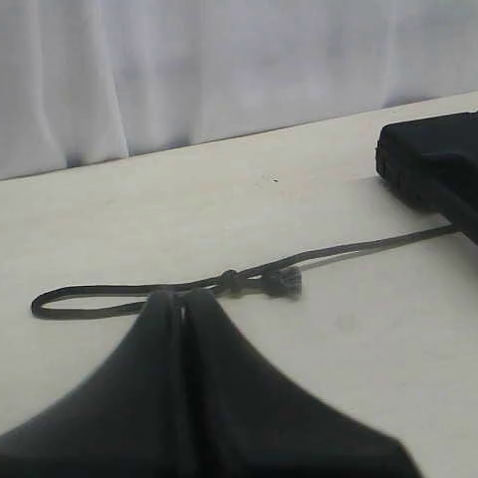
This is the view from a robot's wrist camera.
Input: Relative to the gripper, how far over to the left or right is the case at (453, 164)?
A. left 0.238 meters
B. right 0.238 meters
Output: B. right 0.238 meters
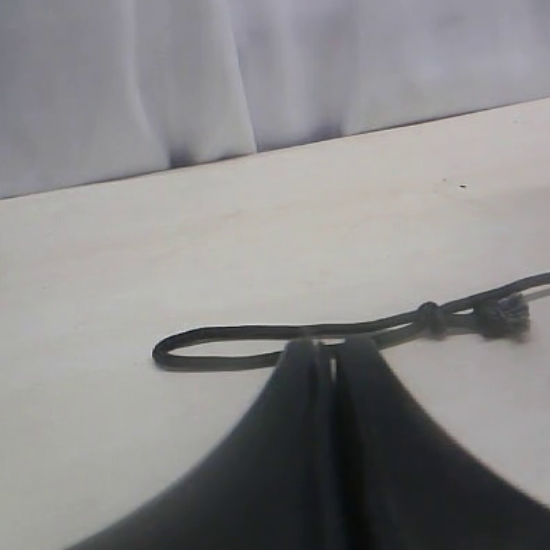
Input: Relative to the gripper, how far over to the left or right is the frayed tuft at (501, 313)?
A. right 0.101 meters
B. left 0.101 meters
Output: A. right 0.101 meters
